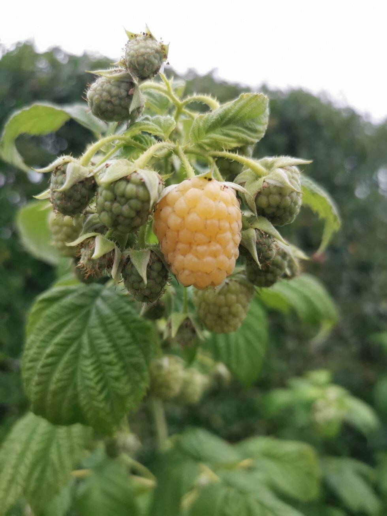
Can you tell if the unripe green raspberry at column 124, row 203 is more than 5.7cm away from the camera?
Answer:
Yes
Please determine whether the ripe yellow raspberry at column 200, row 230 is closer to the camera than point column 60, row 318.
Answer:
Yes
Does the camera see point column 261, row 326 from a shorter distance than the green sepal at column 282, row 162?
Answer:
No
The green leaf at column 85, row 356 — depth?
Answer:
About 17.6cm
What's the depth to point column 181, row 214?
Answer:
About 13.6cm
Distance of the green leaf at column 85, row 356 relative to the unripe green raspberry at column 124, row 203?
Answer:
About 5.9cm
